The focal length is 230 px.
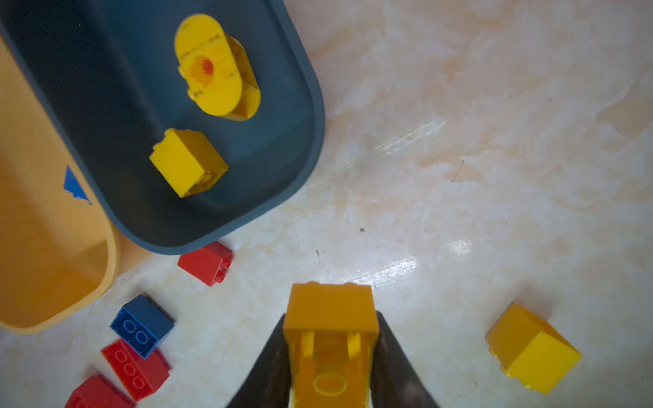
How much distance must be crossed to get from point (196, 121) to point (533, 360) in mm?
316

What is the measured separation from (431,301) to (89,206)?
0.344 m

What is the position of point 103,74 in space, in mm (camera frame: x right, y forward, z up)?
(-183, 185, 92)

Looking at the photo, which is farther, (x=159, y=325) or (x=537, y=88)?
(x=159, y=325)

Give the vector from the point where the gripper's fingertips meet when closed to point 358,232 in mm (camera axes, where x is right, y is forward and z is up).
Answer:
(26, 105, 21)

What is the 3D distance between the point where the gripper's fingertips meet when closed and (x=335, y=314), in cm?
2.0

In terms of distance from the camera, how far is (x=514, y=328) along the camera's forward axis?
178 mm

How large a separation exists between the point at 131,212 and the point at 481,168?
258mm

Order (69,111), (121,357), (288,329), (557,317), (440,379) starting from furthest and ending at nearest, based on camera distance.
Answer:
(121,357) → (440,379) → (557,317) → (69,111) → (288,329)

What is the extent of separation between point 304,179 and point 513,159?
0.159m

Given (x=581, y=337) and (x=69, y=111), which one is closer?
(x=69, y=111)

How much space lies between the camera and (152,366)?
24.2cm

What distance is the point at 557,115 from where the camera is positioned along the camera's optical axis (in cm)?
16.3

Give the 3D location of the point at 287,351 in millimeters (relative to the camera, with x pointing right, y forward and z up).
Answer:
(-14, 78, -50)

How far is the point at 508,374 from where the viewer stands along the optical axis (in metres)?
0.170

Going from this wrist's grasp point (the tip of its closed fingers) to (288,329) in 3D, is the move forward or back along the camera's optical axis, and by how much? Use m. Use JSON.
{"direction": "back", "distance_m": 0.019}

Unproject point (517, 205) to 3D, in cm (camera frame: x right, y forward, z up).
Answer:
(14.5, 17.7, -0.7)

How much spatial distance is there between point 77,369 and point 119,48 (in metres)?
0.355

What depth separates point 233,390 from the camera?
25.0cm

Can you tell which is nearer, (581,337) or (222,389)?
(581,337)

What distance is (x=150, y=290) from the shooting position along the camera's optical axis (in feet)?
0.800

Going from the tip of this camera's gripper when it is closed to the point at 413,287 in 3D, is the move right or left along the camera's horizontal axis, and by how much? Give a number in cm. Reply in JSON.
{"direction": "right", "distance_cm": 7.4}

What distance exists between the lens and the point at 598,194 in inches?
6.59

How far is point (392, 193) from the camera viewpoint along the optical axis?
0.621 feet

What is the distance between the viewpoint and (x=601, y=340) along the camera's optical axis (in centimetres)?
18.5

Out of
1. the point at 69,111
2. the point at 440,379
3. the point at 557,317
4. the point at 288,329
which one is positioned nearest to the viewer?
the point at 288,329

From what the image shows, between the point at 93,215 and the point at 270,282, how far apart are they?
196 mm
